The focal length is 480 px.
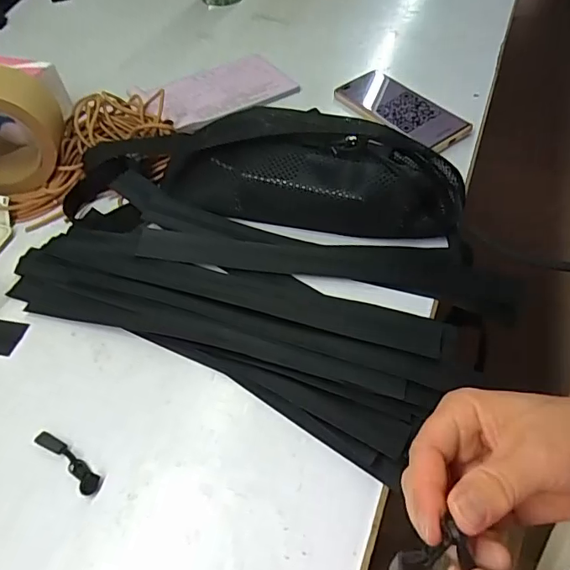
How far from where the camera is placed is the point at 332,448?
0.341 metres

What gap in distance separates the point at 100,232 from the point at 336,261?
0.729ft

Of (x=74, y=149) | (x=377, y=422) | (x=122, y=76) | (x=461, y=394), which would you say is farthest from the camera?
(x=122, y=76)

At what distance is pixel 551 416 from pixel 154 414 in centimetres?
26.2

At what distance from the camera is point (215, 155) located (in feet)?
1.491

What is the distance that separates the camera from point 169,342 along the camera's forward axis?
0.391 meters

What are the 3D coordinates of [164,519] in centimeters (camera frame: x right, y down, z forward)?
(-7.7, 14.9, 32.1)

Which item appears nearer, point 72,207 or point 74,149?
point 72,207

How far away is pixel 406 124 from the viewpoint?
0.542 m

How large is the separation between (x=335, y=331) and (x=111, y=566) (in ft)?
0.697

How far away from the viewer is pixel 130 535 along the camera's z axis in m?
0.316

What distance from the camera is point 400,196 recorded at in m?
0.414

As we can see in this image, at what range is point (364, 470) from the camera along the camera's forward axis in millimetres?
330

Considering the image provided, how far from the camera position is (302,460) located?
1.109ft

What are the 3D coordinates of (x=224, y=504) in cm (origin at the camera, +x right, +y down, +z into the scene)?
(-3.9, 14.2, 32.4)

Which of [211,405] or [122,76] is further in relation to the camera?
[122,76]

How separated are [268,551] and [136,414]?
0.437 feet

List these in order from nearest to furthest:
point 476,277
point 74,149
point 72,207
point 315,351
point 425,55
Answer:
point 315,351, point 476,277, point 72,207, point 74,149, point 425,55

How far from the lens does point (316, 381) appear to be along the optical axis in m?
0.360

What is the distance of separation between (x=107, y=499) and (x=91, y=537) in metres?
0.022

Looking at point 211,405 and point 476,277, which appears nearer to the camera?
point 211,405

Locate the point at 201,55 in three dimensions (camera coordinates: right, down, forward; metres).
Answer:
(-0.123, -0.341, 0.701)

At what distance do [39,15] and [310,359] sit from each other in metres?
0.766
